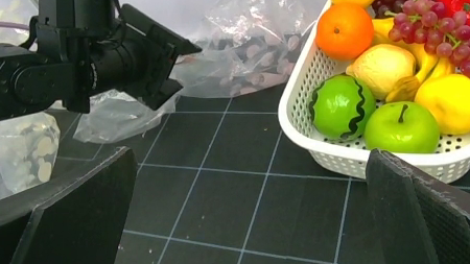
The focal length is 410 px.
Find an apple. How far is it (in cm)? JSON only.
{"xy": [402, 126], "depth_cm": 43.5}
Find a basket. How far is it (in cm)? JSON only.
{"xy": [344, 158], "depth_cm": 42.3}
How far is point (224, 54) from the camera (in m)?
0.679
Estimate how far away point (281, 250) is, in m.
0.460
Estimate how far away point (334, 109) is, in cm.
48.1
